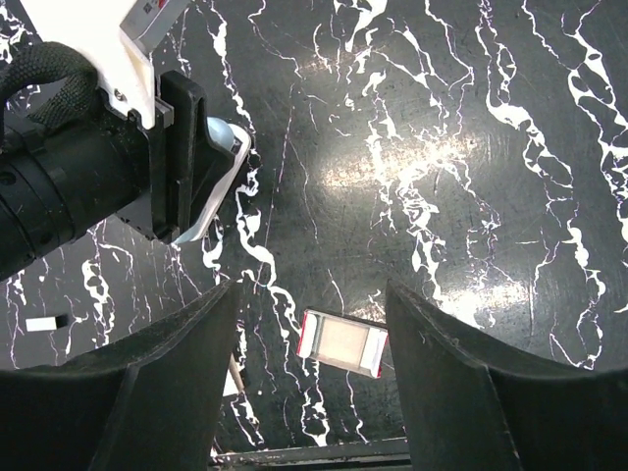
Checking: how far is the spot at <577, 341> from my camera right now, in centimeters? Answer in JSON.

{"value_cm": 27.9}

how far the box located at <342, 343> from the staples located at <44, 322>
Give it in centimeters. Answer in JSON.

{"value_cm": 29.6}

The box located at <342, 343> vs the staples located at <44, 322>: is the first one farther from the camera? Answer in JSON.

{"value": false}

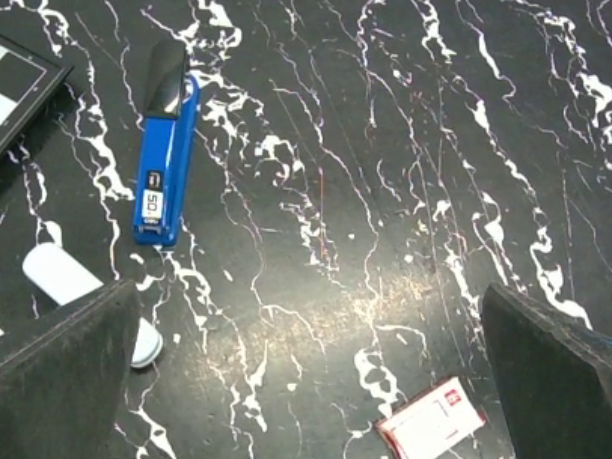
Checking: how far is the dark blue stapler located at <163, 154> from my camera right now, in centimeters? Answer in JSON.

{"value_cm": 42.9}

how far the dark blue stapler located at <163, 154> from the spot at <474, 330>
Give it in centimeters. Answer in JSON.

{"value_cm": 27.1}

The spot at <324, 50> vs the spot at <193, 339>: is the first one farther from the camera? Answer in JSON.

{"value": true}

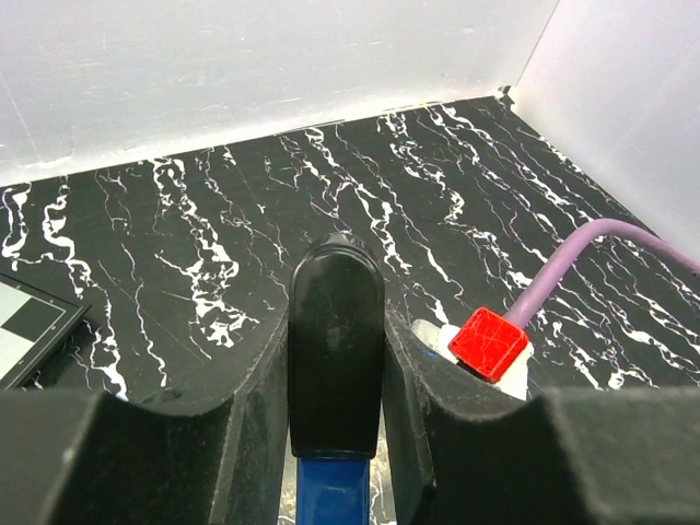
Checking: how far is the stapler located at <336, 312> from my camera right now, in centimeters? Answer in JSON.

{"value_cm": 12.0}

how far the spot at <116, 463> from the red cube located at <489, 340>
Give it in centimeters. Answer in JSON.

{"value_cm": 11.3}

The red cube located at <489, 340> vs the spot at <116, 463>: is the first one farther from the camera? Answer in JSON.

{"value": true}

